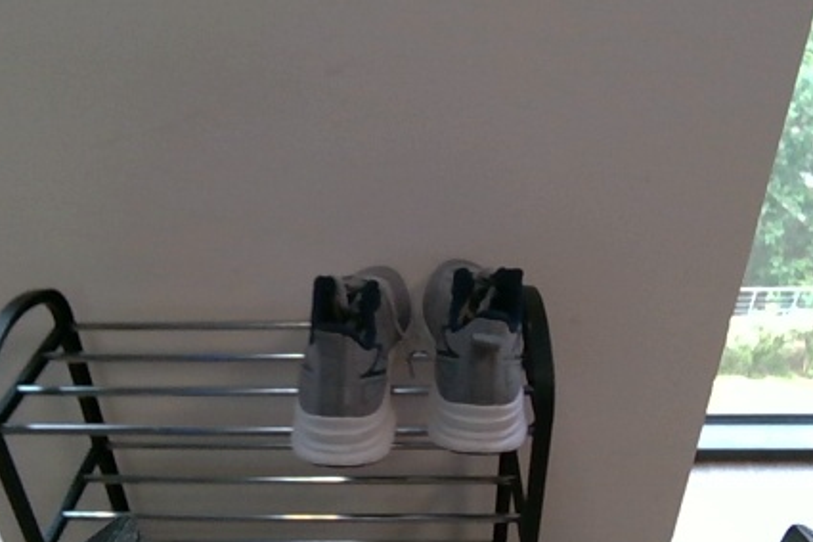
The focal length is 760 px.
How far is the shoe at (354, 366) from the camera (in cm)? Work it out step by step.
Actual span ≈ 5.7 cm
Opposite edges: (305, 359), (387, 371)
Apparent span = √((387 - 305)² + (371 - 359)²) = 83 px
Distance from the camera = focal length · actual span / apparent span = 760 · 5.7 / 83 = 52.2 cm
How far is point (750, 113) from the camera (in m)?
0.593
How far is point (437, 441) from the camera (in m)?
0.550
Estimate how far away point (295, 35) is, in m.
0.555
